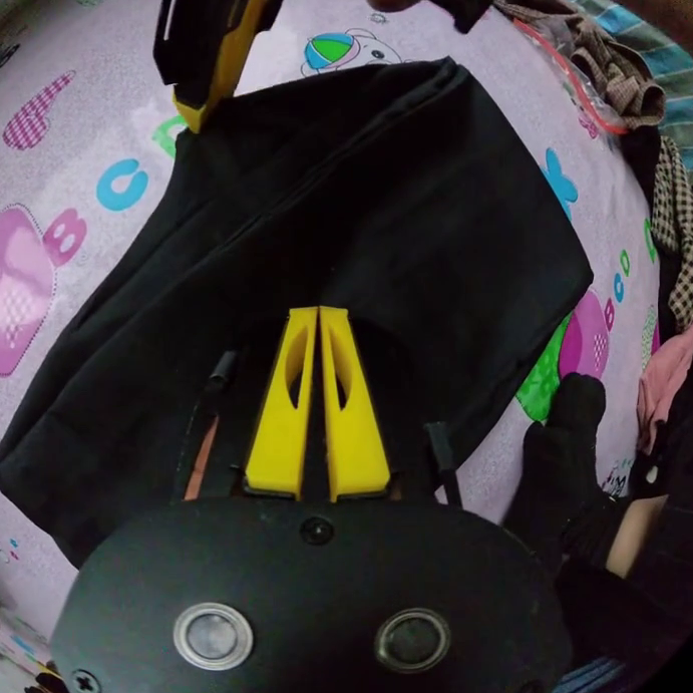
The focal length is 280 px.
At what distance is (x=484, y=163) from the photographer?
0.199 metres

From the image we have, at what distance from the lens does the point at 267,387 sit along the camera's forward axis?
85 millimetres

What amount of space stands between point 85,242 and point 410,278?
0.784 ft

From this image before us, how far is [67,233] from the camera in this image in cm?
12.9

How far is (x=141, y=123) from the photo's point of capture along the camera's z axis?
13.4 cm

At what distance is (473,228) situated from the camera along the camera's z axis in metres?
0.201

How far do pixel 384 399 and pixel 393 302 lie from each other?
121mm

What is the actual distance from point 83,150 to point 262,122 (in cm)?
15.2

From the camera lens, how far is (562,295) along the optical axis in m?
0.230

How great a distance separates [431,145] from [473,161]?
0.044 m

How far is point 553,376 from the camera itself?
25.4cm

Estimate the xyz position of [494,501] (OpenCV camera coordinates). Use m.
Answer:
(0.157, 0.163, 0.252)

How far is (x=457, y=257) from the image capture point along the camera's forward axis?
0.200 m

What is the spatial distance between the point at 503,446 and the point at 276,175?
0.301m

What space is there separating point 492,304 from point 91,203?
319mm

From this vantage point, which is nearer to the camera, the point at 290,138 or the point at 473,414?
the point at 290,138

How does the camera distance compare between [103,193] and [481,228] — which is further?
[481,228]

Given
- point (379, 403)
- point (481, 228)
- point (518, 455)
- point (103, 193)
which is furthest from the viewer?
point (518, 455)

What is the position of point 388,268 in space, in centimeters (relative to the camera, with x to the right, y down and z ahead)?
(3.0, -5.4, 19.2)

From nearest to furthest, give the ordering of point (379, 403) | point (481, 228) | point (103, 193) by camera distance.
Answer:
point (379, 403) < point (103, 193) < point (481, 228)

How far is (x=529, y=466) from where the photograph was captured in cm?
25.0

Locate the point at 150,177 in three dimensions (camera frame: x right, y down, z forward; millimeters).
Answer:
(-136, -117, 144)
